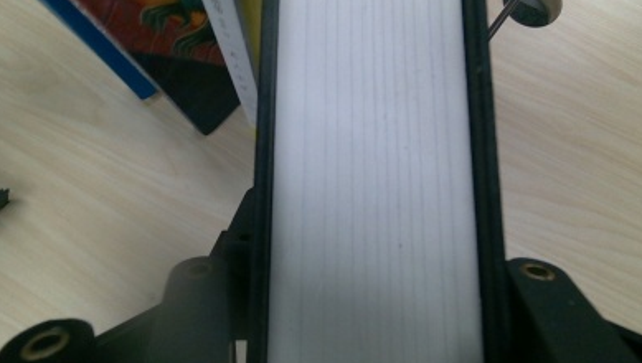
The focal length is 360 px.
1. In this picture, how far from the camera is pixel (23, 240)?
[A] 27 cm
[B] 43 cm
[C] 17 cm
[A]
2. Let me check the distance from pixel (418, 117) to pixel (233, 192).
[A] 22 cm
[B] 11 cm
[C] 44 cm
[A]
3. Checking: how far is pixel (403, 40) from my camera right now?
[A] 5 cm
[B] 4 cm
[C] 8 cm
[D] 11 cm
[C]
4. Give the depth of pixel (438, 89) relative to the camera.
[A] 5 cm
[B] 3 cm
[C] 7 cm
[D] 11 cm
[C]
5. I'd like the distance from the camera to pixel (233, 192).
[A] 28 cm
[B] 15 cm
[A]
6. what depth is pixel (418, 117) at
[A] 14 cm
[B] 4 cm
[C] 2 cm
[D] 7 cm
[D]
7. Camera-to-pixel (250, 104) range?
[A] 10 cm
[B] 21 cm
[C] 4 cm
[B]
